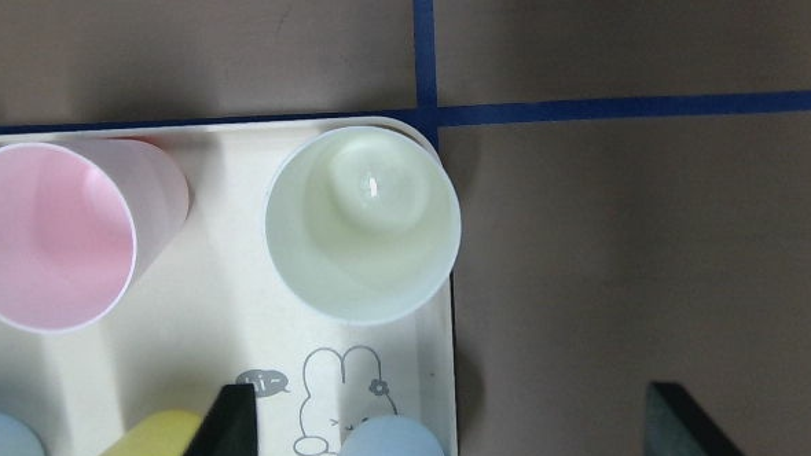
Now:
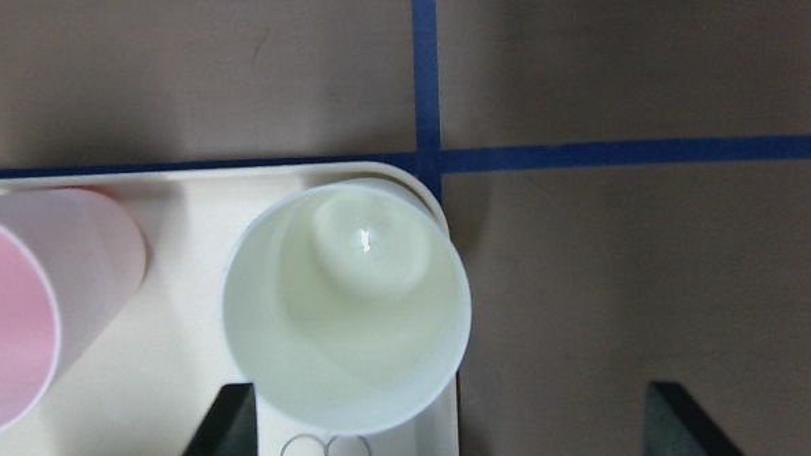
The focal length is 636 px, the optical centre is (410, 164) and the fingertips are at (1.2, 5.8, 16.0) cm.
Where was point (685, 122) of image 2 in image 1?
[666, 83]
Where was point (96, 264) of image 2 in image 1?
[153, 199]
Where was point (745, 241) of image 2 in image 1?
[724, 184]
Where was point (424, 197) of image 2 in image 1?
[423, 145]
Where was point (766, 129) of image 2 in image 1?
[747, 88]
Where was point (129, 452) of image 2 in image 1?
[176, 363]
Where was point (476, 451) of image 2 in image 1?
[468, 363]
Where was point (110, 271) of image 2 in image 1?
[164, 205]
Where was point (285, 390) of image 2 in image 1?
[313, 294]
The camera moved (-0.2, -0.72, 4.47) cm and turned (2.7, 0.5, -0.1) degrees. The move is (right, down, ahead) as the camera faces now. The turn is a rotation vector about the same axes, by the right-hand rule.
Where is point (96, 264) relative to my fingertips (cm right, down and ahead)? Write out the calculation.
Match in image 1: (153, 199)
Lens distortion: small
Corrected for the turn = (153, 199) rotated by (-2.7, -0.5, 0.1) degrees = (145, 229)
Disparity in x = 145 − 96 = 49 px
Pixels from centre = 145 − 410 = -265 px
Depth = (focal length × move right − pixels from centre × move ahead) ÷ disparity = (636 × (-0.2) − (-265) × 4.47) ÷ 49 = (-127.2 − (-1184.55)) ÷ 49 = 1057.35 ÷ 49 = 21.6 cm
Right of the camera = (x − centre x) × depth ÷ focal length = (96 − 410) × 21.6 ÷ 636 = -10.7 cm
Down from the camera = (y − centre y) × depth ÷ focal length = (264 − 164) × 21.6 ÷ 636 = 3.4 cm
Offset = (right, down, depth) − fingertips = (-10.7, 3.4, 21.6) − (1.2, 5.8, 16.0) = (-11.9, -2.4, 5.6) cm
Between the fingers? no
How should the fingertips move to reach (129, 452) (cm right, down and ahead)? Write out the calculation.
Match in image 1: (176, 363)
Lens distortion: small
Corrected for the turn = (176, 363) rotated by (-2.7, -0.5, 0.1) degrees = (165, 397)
Disparity in y = 397 − 452 = -55 px
Pixels from centre = 397 − 164 = 233 px
Depth = (focal length × move down − pixels from centre × move ahead) ÷ disparity = (636 × (-0.72) − 233 × 4.47) ÷ (-55) = (-457.92 − 1041.51) ÷ (-55) = -1499.43 ÷ (-55) = 27.3 cm
Right of the camera = (x − centre x) × depth ÷ focal length = (129 − 410) × 27.3 ÷ 636 = -12.1 cm
Down from the camera = (y − centre y) × depth ÷ focal length = (452 − 164) × 27.3 ÷ 636 = 12.4 cm
Offset = (right, down, depth) − fingertips = (-12.1, 12.4, 27.3) − (1.2, 5.8, 16.0) = (-13.3, 6.6, 11.3) cm
Between the fingers? no
